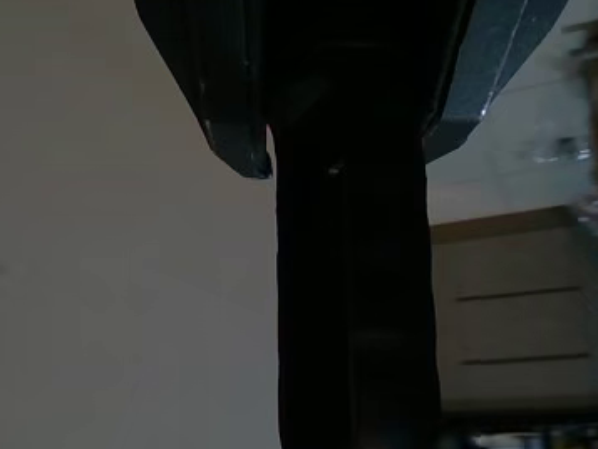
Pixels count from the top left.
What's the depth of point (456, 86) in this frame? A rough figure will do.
~3 in.

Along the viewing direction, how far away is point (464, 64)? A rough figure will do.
~3 in.

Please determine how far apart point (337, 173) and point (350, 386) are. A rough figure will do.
~1 in.

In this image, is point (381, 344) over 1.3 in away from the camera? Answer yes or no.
Yes.

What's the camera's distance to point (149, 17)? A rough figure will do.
~3 in.

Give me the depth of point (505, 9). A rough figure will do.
~3 in.

